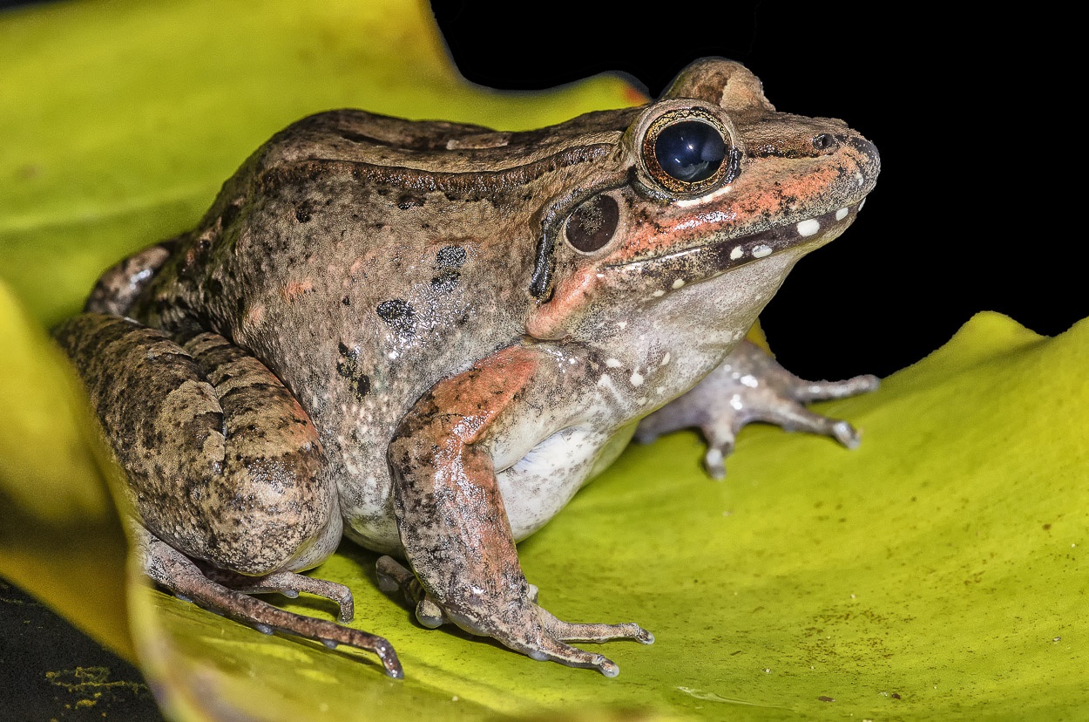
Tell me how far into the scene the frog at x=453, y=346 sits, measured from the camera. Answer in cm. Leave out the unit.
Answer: 14
